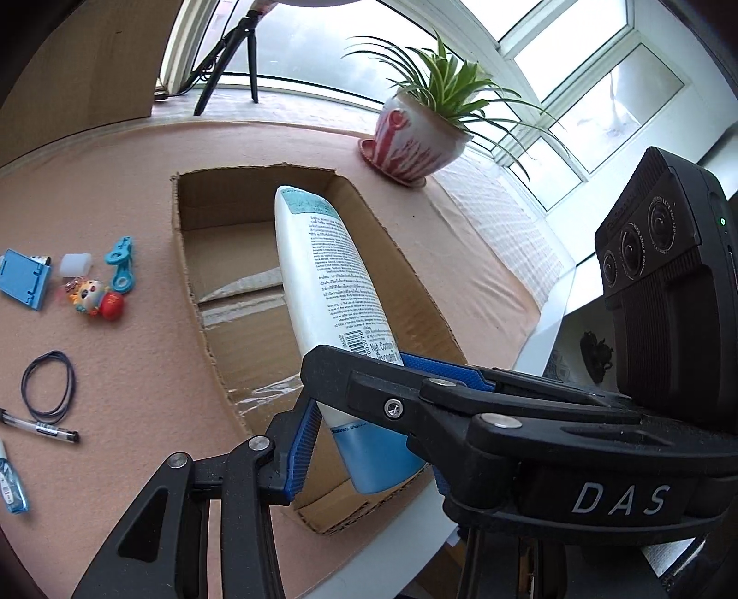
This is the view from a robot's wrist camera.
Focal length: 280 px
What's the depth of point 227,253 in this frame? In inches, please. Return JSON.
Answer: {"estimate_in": 9}
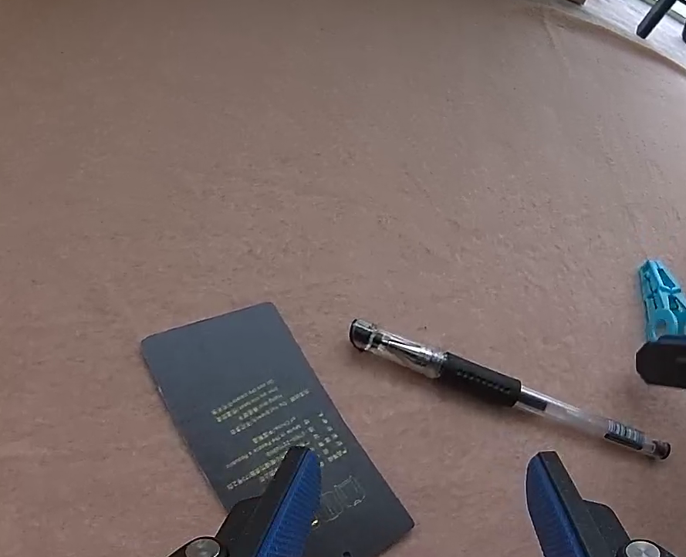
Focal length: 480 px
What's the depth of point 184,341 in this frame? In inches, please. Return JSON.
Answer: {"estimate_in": 6}
